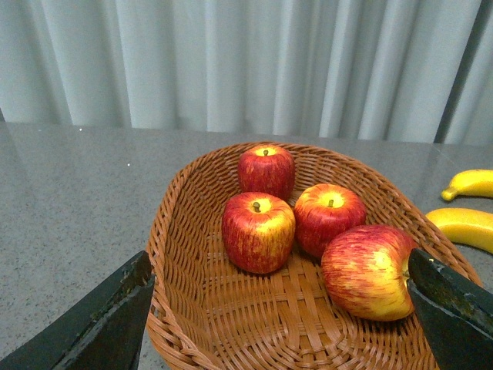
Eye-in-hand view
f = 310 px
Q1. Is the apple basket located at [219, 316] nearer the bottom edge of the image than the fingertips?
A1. Yes.

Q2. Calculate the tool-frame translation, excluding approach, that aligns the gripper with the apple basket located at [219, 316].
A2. The alignment correction needed for the apple basket located at [219, 316] in the gripper's own frame is 3.0 centimeters to the left and 14.3 centimeters down.

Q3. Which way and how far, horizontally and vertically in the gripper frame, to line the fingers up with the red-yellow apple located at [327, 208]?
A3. In the gripper's frame, pointing the fingers straight at the red-yellow apple located at [327, 208] calls for a shift of 6.3 centimeters to the right and 8.0 centimeters down.

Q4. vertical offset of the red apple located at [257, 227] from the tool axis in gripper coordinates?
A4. In the end effector's frame, the vertical correction needed to align with the red apple located at [257, 227] is 8.8 centimeters down.

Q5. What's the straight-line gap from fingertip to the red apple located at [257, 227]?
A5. Around 15.8 centimeters to the red apple located at [257, 227].

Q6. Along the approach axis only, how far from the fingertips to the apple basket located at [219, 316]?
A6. Looks like 8.6 centimeters.

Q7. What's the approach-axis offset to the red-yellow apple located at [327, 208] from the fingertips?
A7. 14.8 centimeters or so.

